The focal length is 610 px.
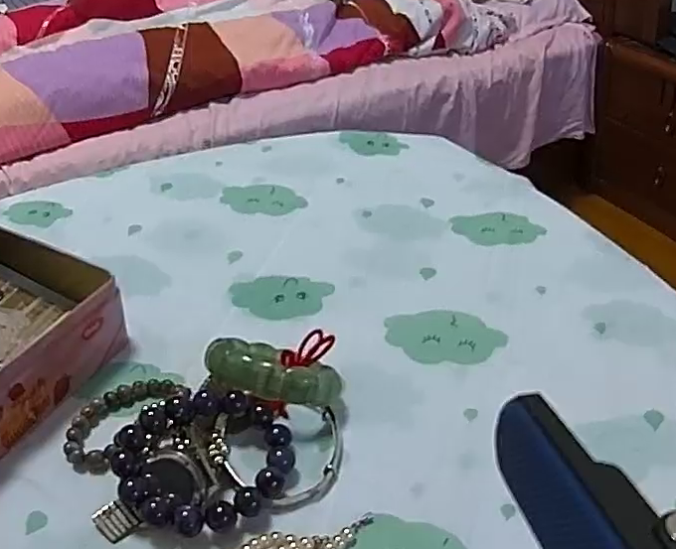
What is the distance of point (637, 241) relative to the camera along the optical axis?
59.74 inches

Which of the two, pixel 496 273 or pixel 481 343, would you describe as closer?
pixel 481 343

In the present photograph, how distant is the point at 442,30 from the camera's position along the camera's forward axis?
1339mm

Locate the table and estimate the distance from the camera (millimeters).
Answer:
(455, 284), 395 millimeters

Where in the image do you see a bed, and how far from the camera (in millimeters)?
[207,66], 1072 millimeters

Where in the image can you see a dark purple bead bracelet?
[202,458]

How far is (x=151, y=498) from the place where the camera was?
0.796 ft

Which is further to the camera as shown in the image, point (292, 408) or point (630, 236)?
point (630, 236)

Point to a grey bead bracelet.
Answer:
(107,413)

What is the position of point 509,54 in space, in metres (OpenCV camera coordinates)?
(0.437, -0.527, 1.391)

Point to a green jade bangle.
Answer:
[273, 368]

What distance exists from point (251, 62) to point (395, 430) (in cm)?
97.0

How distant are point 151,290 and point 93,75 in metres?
0.735

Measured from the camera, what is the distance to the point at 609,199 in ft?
5.416

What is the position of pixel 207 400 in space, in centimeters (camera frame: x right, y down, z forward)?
(-6.2, 6.2, 28.7)

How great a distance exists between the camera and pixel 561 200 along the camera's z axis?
5.509ft

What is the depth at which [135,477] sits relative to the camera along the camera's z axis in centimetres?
25.3

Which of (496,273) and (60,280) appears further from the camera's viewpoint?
(496,273)

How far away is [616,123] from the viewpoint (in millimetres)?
1533

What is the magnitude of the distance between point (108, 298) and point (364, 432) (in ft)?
0.525

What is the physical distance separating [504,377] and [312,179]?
25.4cm

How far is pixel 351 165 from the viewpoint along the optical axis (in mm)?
523
